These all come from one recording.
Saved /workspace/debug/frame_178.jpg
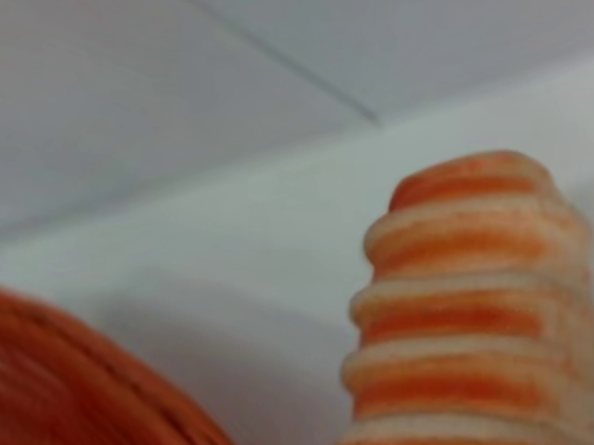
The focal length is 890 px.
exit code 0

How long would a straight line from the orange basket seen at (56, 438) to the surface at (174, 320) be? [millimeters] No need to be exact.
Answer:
86 mm
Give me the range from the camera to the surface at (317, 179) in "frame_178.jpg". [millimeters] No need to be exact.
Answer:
409 mm
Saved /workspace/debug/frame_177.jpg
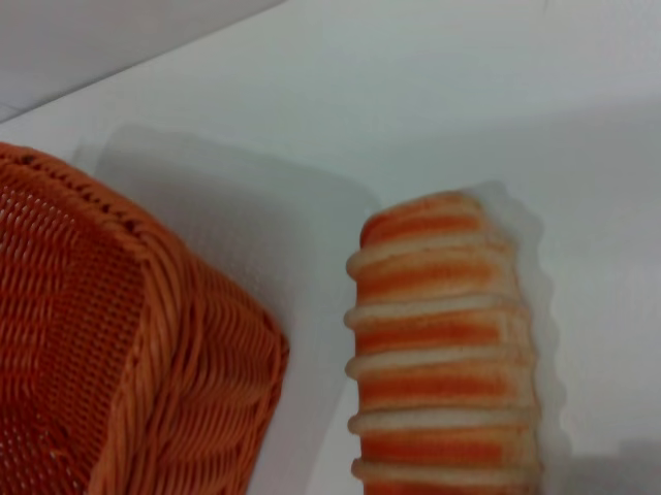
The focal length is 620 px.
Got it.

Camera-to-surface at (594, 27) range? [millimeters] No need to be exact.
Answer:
220 mm
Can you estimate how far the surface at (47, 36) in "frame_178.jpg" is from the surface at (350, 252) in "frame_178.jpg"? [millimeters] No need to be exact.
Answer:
157 mm
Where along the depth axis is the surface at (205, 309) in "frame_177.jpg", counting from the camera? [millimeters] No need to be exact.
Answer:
223 mm
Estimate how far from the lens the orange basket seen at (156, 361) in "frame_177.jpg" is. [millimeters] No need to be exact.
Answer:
200 mm
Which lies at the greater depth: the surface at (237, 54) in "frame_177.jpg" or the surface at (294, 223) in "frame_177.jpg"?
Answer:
The surface at (237, 54) in "frame_177.jpg"
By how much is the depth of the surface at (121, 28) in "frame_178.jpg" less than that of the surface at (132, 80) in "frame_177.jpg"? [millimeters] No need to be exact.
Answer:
95 mm
